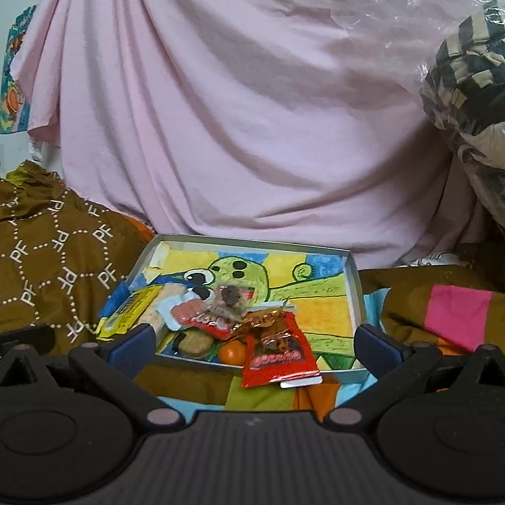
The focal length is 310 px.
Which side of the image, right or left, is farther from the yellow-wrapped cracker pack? right
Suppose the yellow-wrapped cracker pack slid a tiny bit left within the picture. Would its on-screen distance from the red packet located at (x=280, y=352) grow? yes
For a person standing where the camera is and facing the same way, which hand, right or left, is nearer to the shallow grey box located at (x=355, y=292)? right
